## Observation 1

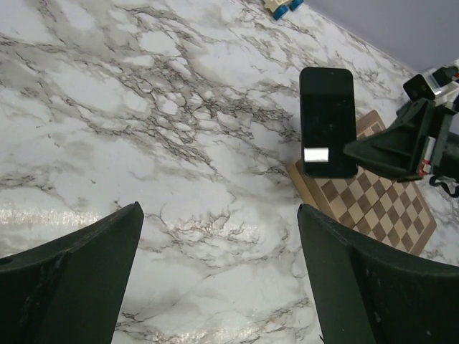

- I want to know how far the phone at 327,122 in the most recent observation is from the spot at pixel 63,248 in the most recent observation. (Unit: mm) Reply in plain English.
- About 333 mm apart.
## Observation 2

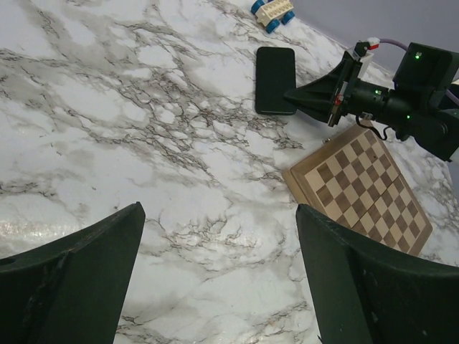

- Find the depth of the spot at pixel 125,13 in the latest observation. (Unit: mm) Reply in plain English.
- Roughly 412 mm.
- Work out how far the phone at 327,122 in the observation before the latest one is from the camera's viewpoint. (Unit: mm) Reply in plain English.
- Estimated at 355 mm.
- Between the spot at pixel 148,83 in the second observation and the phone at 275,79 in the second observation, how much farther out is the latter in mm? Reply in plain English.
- Approximately 115 mm.
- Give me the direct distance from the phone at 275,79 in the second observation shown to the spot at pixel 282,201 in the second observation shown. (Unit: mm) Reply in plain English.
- The distance is about 225 mm.
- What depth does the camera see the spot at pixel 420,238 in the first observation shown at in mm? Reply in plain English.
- Around 558 mm.
